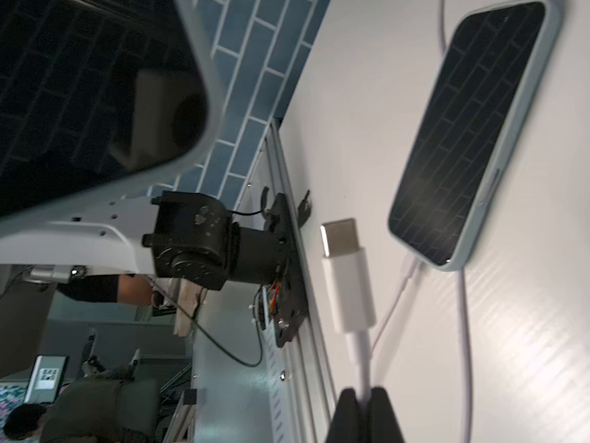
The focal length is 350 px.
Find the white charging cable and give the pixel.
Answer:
[346,278]

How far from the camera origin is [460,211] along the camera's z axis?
7.34 inches

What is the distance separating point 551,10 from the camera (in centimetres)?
15.6

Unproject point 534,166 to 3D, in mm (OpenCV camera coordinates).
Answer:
(124, -26, 160)

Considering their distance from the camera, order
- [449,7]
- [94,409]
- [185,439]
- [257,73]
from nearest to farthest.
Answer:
[449,7]
[257,73]
[185,439]
[94,409]

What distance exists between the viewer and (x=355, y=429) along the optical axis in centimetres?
7.8

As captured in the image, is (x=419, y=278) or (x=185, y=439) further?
(x=185, y=439)

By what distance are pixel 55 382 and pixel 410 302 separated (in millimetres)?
2564

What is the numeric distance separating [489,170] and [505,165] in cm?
1.1

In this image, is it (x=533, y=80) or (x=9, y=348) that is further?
(x=9, y=348)

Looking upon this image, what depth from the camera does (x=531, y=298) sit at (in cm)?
15.2

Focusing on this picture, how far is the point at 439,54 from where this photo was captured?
0.810 feet

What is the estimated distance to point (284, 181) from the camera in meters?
0.52

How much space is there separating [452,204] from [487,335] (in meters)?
0.07

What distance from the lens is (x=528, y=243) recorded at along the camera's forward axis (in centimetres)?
15.7

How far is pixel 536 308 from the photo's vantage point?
149 mm

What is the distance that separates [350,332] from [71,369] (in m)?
2.67

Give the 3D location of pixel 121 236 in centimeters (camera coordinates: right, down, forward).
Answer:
(-15.0, 1.1, 34.3)
